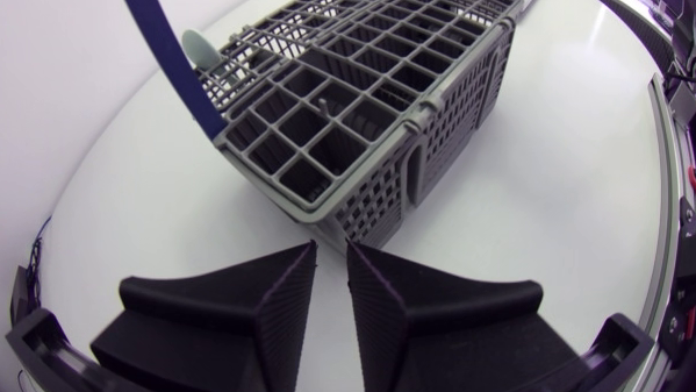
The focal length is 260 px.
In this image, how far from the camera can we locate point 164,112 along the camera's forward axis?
1.111 ft

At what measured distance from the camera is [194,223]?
9.22 inches

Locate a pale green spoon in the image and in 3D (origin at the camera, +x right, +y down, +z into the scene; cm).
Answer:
(194, 47), at (-9.2, -8.9, 12.0)

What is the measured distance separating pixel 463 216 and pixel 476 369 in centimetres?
17.3

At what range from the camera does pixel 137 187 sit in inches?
10.95

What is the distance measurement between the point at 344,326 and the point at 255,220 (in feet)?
0.389

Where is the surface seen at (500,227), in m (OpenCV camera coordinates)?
(0.119, 0.026, 0.181)

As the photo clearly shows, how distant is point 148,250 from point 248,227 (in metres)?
0.142

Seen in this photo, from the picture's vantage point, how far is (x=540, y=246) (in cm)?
16.6

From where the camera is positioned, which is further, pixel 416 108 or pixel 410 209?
pixel 410 209

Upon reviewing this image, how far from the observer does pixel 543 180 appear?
0.186 m

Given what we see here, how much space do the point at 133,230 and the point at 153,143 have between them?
0.139 m

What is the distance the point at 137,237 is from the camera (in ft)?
0.795

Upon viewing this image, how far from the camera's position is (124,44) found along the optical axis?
1.105 ft

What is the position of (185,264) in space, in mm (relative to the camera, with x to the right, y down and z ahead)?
(-157, 70, 216)

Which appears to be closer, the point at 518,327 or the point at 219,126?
the point at 518,327

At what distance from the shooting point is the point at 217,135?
0.106 meters

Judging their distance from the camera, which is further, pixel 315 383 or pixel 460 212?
pixel 460 212
